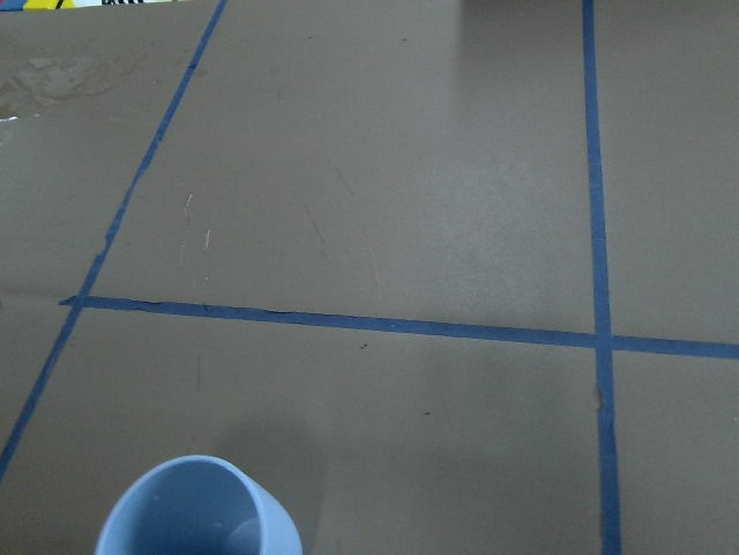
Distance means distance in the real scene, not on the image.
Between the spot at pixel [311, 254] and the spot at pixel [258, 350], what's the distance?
8.6 cm
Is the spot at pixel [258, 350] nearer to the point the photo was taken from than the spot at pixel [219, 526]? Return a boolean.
false
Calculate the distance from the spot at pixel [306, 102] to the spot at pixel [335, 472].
33.9 cm
